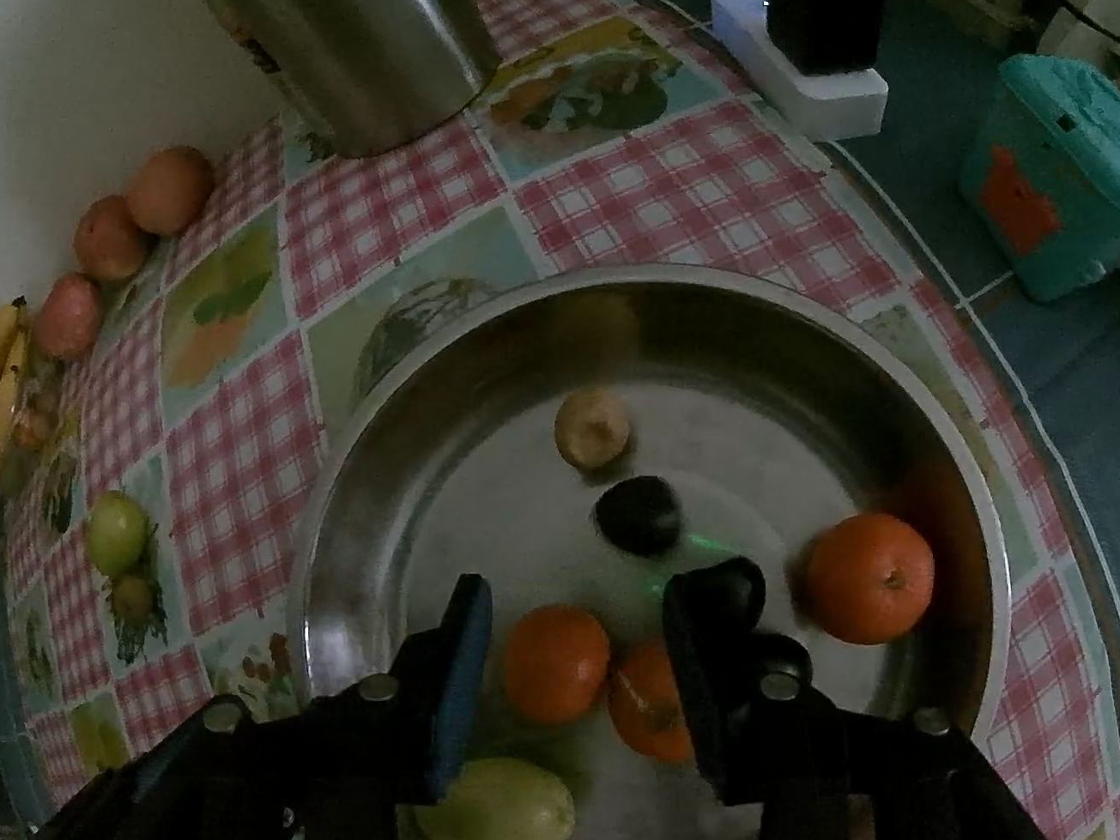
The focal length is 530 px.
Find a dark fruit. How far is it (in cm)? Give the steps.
Pixel: (638, 515)
Edge pixels: (621, 480), (660, 557)
Apparent size = √((660 - 621)² + (557 - 480)²) = 86 px
True size ≈ 2.7 cm
Distance from the camera = focal length · true size / apparent size = 530 · 2.7 / 86 = 16.6 cm
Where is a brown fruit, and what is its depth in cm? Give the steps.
Pixel: (593, 429)
Edge pixels: (571, 465), (615, 393)
Apparent size = √((615 - 571)² + (465 - 393)²) = 84 px
True size ≈ 2.7 cm
Distance from the camera = focal length · true size / apparent size = 530 · 2.7 / 84 = 17.0 cm
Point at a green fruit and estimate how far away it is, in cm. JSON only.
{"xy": [496, 811], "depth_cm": 13.0}
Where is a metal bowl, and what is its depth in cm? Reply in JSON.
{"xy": [370, 483], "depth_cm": 17.7}
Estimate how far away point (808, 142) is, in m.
0.193
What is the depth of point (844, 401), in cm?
15.0
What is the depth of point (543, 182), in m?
0.218
